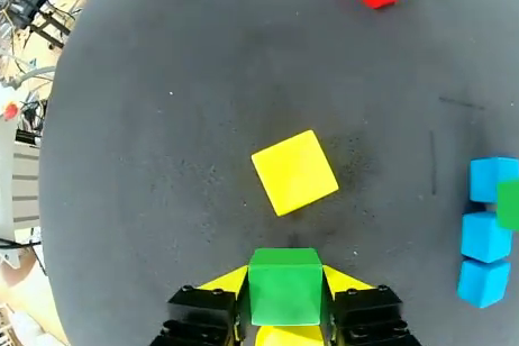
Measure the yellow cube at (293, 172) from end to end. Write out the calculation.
Real size ≈ 2.9 cm
Edges: (264, 186), (326, 158)
Size in the image = √((326 - 264)² + (186 - 158)²) = 68 px
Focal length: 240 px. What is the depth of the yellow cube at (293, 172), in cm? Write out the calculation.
Depth = focal length · real size / size in the image = 240 · 2.9 / 68 = 10.2 cm
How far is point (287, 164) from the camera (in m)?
0.101
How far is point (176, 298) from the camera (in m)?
0.067
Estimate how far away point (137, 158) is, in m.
0.127
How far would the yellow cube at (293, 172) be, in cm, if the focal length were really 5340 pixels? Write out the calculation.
Depth = focal length · real size / size in the image = 5340 · 2.9 / 68 = 227.7 cm
